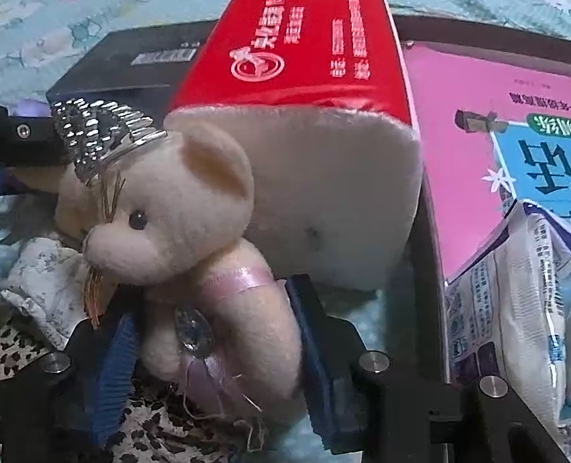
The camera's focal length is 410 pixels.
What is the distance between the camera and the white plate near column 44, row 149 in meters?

Can't see any white plate.

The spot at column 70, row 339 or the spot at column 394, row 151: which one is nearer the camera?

spot at column 70, row 339

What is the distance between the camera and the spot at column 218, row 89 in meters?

0.107

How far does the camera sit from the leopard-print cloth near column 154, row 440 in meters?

0.119

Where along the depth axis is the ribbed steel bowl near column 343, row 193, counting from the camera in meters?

Not in view.

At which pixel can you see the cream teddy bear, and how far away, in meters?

column 187, row 229, 0.088 m

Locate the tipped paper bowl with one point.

Not visible.

